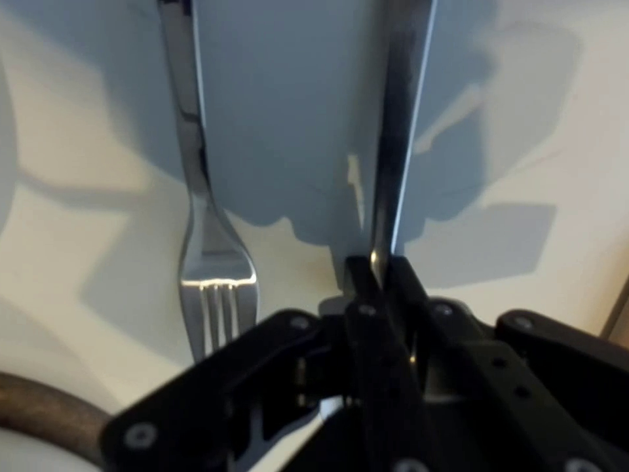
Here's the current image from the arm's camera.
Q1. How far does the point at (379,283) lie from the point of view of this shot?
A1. Approx. 16.3 centimetres.

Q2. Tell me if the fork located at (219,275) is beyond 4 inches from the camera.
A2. Yes.

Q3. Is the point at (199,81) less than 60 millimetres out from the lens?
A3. No.

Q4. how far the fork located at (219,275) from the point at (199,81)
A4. Approx. 6.4 centimetres.

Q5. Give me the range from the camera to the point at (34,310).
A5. Approx. 17.1 centimetres.

